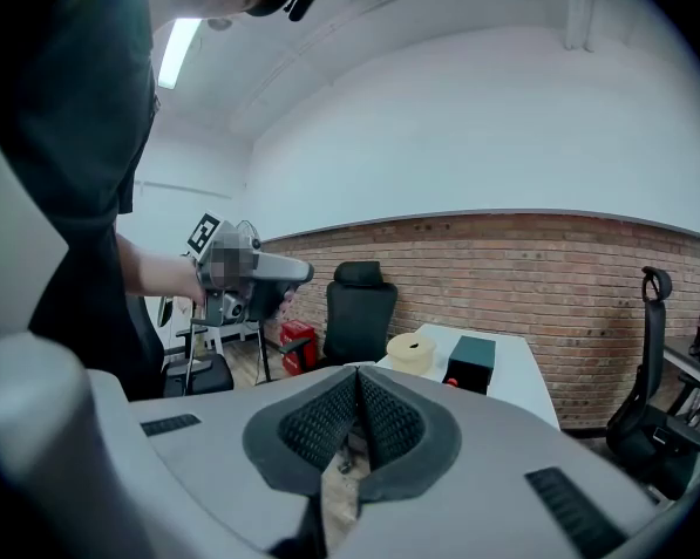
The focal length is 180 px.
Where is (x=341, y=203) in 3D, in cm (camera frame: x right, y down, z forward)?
(-6.6, -59.6, 132.9)

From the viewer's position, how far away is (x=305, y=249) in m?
1.81

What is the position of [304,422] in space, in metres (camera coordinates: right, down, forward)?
(-0.020, 0.061, 0.063)

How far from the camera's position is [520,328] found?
0.77 meters

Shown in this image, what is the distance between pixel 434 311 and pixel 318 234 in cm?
123.1

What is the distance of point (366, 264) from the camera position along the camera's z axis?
1.22 metres

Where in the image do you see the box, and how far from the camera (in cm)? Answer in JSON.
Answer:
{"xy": [471, 362], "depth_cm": 48.3}

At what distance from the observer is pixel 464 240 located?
95.6 centimetres

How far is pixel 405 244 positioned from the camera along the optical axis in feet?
3.90

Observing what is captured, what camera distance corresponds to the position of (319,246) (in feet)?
5.53

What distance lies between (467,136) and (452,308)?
3.493 feet

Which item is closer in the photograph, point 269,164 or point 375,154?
point 375,154

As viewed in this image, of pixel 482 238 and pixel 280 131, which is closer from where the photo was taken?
pixel 482 238

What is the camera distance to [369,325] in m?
1.17

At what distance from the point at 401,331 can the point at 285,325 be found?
120.5 cm

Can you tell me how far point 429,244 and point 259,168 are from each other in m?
2.54

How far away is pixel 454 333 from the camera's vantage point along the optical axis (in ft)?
3.01

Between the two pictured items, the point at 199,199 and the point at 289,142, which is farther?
the point at 199,199
